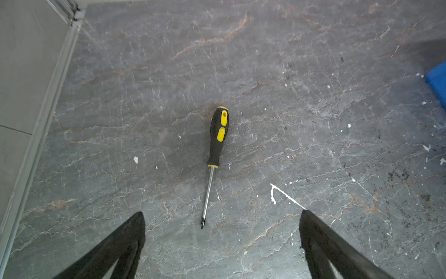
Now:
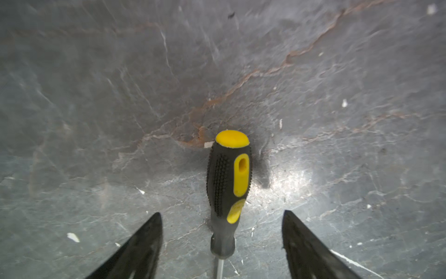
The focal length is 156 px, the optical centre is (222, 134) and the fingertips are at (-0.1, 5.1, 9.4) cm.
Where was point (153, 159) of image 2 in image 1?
[189, 122]
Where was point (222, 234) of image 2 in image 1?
[214, 146]
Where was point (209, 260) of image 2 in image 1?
[203, 185]
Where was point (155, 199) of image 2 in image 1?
[184, 141]
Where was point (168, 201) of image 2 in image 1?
[190, 143]
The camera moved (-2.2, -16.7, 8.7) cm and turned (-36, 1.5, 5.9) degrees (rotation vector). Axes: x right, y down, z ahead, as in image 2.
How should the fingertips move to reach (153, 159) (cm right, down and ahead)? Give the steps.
Same point in image 1: (189, 122)
Lens distortion: small
Corrected for the turn = (189, 122) rotated by (36, -1.5, -5.9) degrees = (166, 7)
Disparity in y = 7 - 159 = -152 px
Pixels from centre = 7 - 134 = -127 px
Depth = (focal length * move down - pixels from centre * move ahead) / disparity = (156 * (-16.7) - (-127) * 8.7) / (-152) = (-2605.2 - (-1104.9)) / (-152) = -1500.3 / (-152) = 9.9 cm
Right of the camera = (x - centre x) * depth / focal length = (153 - 222) * 9.9 / 156 = -4.4 cm
Down from the camera = (y - centre y) * depth / focal length = (159 - 134) * 9.9 / 156 = 1.6 cm
Offset = (right, down, depth) - fingertips = (-4.4, 1.6, 9.9) - (-0.1, 5.1, 9.4) = (-4.3, -3.5, 0.5) cm
Between the fingers? no
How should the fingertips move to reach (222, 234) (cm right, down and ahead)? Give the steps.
Same point in image 1: (214, 146)
Lens distortion: small
Corrected for the turn = (214, 146) rotated by (36, -1.5, -5.9) degrees = (204, 39)
Disparity in y = 39 - 234 = -195 px
Pixels from centre = 39 - 134 = -95 px
Depth = (focal length * move down - pixels from centre * move ahead) / disparity = (156 * (-16.7) - (-95) * 8.7) / (-195) = (-2605.2 - (-826.5)) / (-195) = -1778.7 / (-195) = 9.1 cm
Right of the camera: about 0.0 cm
Down from the camera: about 5.5 cm
Offset = (right, down, depth) - fingertips = (0.0, 5.5, 9.1) - (-0.1, 5.1, 9.4) = (0.1, 0.4, -0.3) cm
Between the fingers? yes
